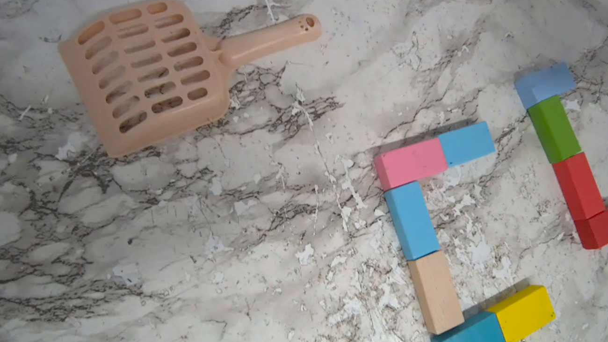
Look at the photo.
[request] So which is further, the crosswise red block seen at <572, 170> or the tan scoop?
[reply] The crosswise red block sits farther back.
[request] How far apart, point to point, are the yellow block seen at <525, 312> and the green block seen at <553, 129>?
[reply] Roughly 177 millimetres in a straight line.
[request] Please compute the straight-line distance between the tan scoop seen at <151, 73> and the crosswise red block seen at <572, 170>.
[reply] I get 390 millimetres.
